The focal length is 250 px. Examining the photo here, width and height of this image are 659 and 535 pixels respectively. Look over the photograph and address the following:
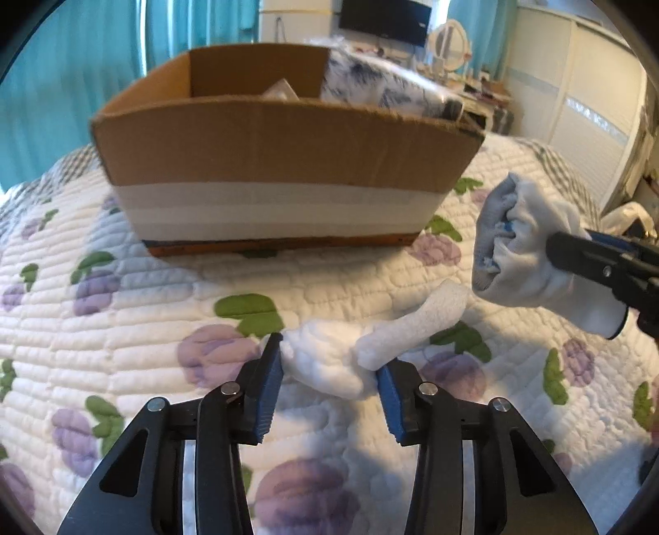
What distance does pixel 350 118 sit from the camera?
0.303 ft

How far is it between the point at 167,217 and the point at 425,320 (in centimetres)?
13.7

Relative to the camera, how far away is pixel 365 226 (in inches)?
6.22

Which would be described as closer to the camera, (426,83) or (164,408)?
(164,408)

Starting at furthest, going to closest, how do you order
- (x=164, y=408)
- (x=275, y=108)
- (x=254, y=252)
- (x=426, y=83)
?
1. (x=254, y=252)
2. (x=426, y=83)
3. (x=275, y=108)
4. (x=164, y=408)

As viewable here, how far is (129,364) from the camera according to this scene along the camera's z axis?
0.106 meters

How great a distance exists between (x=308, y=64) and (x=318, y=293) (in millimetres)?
229

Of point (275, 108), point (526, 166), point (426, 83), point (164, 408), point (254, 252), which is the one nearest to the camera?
point (164, 408)

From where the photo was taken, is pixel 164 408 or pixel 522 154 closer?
pixel 164 408

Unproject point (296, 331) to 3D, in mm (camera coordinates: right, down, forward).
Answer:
(-14, 24, 110)

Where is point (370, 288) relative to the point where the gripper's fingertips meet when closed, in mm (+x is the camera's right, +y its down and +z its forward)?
(28, -28, 35)

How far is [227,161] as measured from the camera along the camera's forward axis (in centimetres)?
9.8

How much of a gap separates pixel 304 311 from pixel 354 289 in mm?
37

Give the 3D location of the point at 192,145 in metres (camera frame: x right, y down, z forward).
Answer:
(-0.058, -0.057, 0.087)

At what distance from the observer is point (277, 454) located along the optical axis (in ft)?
0.310

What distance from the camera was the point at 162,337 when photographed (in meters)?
0.120

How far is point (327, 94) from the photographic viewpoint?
0.417ft

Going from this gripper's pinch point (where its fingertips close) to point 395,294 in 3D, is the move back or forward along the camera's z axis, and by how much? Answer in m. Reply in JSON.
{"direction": "forward", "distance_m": 0.036}

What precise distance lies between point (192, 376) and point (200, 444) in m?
0.070

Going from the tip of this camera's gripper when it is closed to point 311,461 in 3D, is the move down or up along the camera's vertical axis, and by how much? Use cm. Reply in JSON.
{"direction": "down", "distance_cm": 4.9}

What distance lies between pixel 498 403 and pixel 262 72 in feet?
1.002

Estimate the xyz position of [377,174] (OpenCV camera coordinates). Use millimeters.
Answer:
(26, -53, 122)

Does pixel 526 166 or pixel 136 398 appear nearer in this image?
pixel 136 398

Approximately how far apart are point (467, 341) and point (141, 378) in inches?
7.92

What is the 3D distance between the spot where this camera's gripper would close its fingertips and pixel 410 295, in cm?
7.1

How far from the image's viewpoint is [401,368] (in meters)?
0.090

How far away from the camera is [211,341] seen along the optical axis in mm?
125
